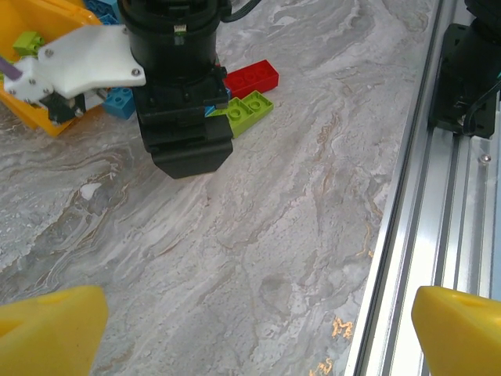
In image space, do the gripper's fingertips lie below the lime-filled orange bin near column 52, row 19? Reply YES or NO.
YES.
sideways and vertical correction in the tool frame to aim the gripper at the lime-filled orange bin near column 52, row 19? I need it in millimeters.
Go 241mm to the left and 97mm up.
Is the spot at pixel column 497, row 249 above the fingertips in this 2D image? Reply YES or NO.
YES.
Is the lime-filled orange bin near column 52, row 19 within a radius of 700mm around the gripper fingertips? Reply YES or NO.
YES
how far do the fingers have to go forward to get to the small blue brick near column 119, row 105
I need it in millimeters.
Estimated 290mm.
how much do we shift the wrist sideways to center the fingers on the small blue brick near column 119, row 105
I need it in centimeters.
Just about 16.1cm to the left.
